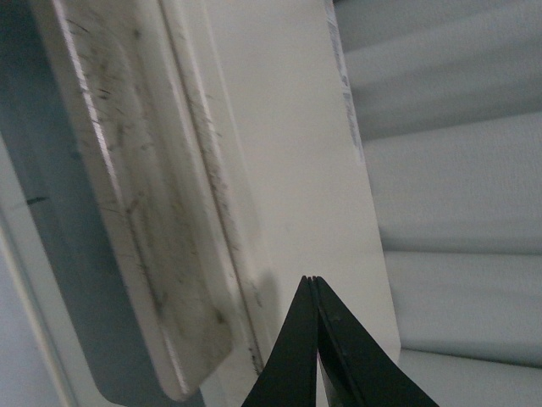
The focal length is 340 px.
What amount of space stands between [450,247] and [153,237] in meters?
0.252

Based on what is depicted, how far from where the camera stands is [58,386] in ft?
0.724

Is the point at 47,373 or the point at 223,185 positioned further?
the point at 47,373

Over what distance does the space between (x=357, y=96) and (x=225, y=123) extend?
19.6 centimetres

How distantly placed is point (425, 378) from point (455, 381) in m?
0.024

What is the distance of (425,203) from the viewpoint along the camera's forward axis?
266mm

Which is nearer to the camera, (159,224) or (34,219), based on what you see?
(159,224)

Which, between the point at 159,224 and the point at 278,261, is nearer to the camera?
the point at 159,224

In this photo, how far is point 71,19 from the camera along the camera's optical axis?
0.293 ft

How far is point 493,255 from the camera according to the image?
0.845 feet

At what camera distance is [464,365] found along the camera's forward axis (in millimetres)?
285

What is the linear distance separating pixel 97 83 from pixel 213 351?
9.3 centimetres

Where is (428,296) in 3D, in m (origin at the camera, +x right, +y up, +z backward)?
(0.137, -0.077, -0.292)

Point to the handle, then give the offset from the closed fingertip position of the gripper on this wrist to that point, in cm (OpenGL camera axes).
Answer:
(144, 212), offset (-4.6, 2.1, -0.2)

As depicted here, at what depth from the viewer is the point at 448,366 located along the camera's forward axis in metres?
0.290

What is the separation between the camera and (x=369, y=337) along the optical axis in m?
0.073

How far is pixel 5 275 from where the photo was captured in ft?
0.687

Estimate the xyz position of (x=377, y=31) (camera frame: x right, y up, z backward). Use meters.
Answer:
(0.083, 0.138, -0.263)
